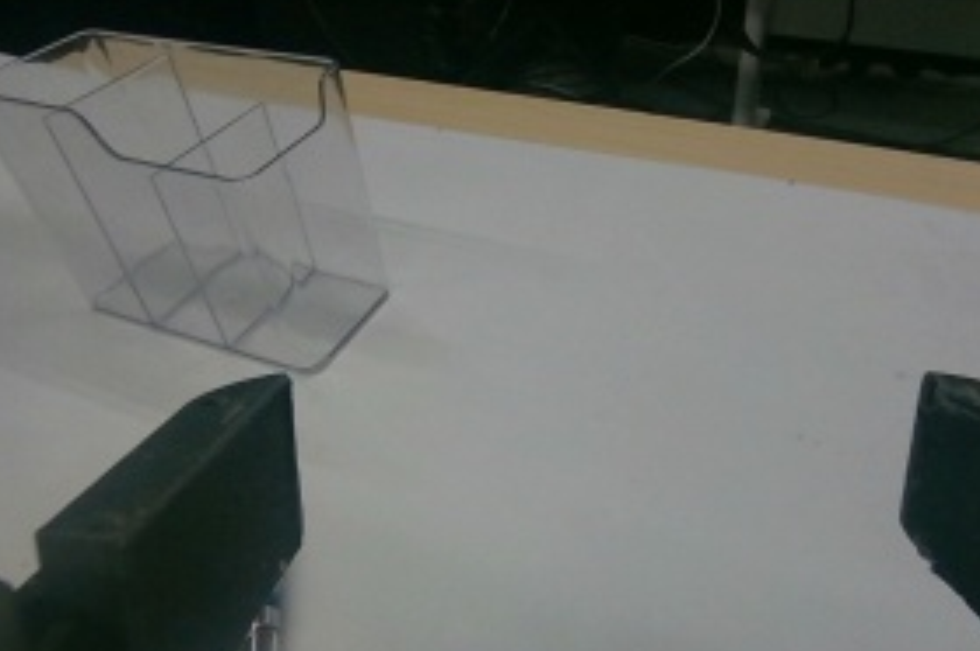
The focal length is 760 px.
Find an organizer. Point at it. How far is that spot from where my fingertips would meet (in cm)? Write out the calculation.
Where the fingertips would meet: pixel (590, 410), depth ~ 11.2 cm
Organizer: pixel (117, 162), depth ~ 25.5 cm
Forward = object depth - fingertip depth = 25.5 - 11.2 = 14.3 cm
Right of the fingertips ~ -14.8 cm
Down from the fingertips ~ -7.5 cm
Straight-line distance = sqrt(forward**2 + right**2 + down**2) = sqrt(14.3**2 + (-14.8)**2 + (-7.5)**2) = 21.9 cm
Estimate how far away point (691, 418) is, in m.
0.27
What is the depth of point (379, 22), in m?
1.51
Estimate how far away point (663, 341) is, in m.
0.30
